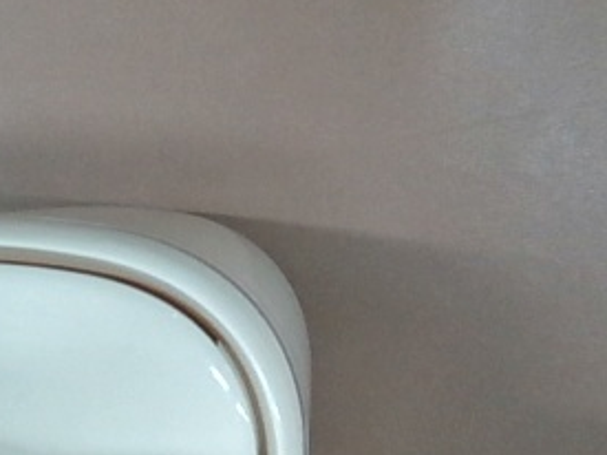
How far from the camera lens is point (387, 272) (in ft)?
1.036

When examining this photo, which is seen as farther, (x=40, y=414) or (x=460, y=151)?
(x=460, y=151)

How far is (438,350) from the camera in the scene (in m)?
0.317

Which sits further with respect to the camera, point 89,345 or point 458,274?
point 458,274

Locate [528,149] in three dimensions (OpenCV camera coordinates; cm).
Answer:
(7.9, -2.7, 31.0)

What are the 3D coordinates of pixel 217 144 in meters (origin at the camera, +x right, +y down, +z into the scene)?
(-0.032, -0.030, 0.316)

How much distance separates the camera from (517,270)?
313 millimetres

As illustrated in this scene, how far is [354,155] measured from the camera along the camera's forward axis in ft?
1.029

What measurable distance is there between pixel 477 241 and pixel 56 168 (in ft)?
0.524

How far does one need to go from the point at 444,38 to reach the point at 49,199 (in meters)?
0.158

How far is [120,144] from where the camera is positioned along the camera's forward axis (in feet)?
1.044

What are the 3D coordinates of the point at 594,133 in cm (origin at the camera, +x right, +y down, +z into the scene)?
(10.1, -3.2, 30.8)

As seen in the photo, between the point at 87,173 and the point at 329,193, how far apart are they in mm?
92

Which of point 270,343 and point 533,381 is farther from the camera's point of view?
point 533,381

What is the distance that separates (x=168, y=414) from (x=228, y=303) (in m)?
0.028

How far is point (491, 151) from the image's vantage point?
31.0 cm

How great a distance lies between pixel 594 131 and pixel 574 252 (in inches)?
1.70

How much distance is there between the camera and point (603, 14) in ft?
1.000

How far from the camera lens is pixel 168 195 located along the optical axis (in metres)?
0.319

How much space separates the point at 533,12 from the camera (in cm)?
30.6

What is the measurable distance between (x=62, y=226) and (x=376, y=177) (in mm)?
147
